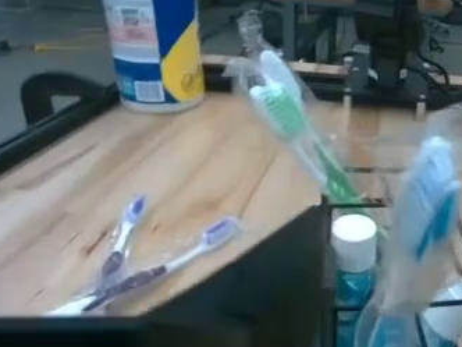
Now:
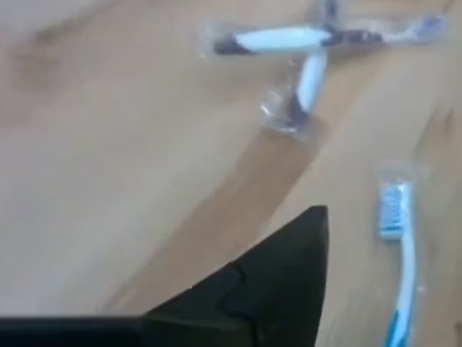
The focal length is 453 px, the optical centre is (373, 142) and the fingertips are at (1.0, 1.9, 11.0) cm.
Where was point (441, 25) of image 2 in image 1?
[230, 225]
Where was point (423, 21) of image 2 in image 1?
[211, 229]
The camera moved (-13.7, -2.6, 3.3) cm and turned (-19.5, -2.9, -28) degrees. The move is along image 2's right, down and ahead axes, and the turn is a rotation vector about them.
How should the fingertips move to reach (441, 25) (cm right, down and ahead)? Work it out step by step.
Same point in image 1: (230, 225)
Lens distortion: small
With the camera's turn undone = (230, 225) rotated by (19.5, 2.9, 28) degrees = (267, 3)
Shift in x = 267 - 441 = -174 px
Pixels from centre = 267 - 373 = -106 px
Depth = (focal length * move right - pixels from centre * move ahead) / shift = (453 * (-13.7) - (-106) * 3.3) / (-174) = (-6206.1 - (-349.8)) / (-174) = -5856.3 / (-174) = 33.7 cm
Right of the camera = (x - centre x) * depth / focal length = (441 - 373) * 33.7 / 453 = 5.1 cm
Down from the camera = (y - centre y) * depth / focal length = (25 - 142) * 33.7 / 453 = -8.7 cm
Offset = (right, down, depth) - fingertips = (5.1, -8.7, 33.7) - (1.0, 1.9, 11.0) = (4.1, -10.6, 22.7) cm
Would the fingertips close on that exact spot? no
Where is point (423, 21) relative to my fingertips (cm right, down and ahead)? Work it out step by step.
Same point in image 1: (211, 229)
Lens distortion: small
With the camera's turn undone = (211, 229) rotated by (19.5, 2.9, 28) degrees = (248, -2)
Shift in x = 248 - 423 = -175 px
Pixels from centre = 248 - 373 = -125 px
Depth = (focal length * move right - pixels from centre * move ahead) / shift = (453 * (-13.7) - (-125) * 3.3) / (-175) = (-6206.1 - (-412.5)) / (-175) = -5793.6 / (-175) = 33.1 cm
Right of the camera = (x - centre x) * depth / focal length = (423 - 373) * 33.1 / 453 = 3.7 cm
Down from the camera = (y - centre y) * depth / focal length = (21 - 142) * 33.1 / 453 = -8.8 cm
Offset = (right, down, depth) - fingertips = (3.7, -8.8, 33.1) - (1.0, 1.9, 11.0) = (2.7, -10.7, 22.1) cm
Would the fingertips close on that exact spot? no
